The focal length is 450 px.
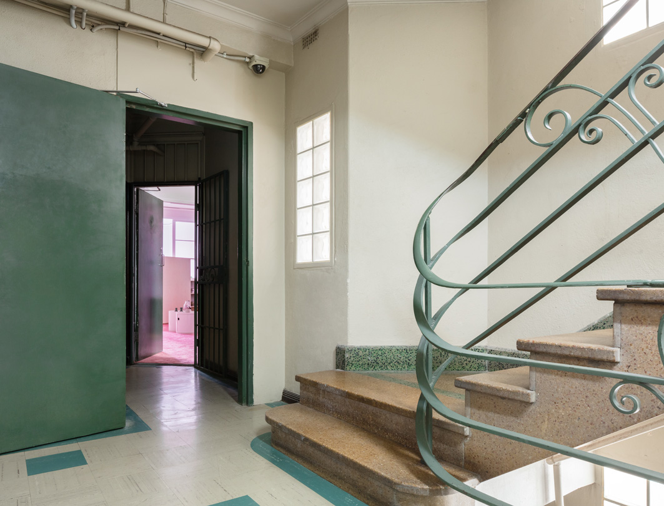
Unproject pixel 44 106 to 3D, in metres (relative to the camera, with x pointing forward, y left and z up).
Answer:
(2.80, 1.80, 0.92)

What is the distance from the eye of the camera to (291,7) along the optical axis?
3643 mm

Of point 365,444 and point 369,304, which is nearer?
point 365,444

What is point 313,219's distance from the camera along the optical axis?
12.1 ft

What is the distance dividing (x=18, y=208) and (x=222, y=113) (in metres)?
1.65

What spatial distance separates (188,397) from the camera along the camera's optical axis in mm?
3990

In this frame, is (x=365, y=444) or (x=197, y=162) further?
(x=197, y=162)

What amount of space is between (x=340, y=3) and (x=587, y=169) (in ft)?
7.11

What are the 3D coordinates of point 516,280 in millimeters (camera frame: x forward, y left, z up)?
(3064, -1267, -188)

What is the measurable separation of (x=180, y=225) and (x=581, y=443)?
11578mm

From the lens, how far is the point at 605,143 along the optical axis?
261 cm

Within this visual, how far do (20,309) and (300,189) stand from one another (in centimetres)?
217

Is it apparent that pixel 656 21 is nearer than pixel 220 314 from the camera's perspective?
Yes

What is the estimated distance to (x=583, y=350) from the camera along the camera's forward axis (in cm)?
153

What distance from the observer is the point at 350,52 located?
3.35 metres

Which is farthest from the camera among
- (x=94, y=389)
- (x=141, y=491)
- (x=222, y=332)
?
(x=222, y=332)

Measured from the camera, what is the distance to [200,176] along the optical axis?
5.60m

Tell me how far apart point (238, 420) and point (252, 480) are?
1.05 m

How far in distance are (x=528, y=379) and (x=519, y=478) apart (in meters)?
0.51

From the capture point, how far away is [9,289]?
264cm

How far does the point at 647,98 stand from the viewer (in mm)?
2447

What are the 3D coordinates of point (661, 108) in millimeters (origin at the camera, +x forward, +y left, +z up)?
(2391, -1760, 775)

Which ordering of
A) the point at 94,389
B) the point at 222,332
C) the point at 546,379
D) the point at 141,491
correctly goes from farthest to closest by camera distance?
1. the point at 222,332
2. the point at 94,389
3. the point at 141,491
4. the point at 546,379
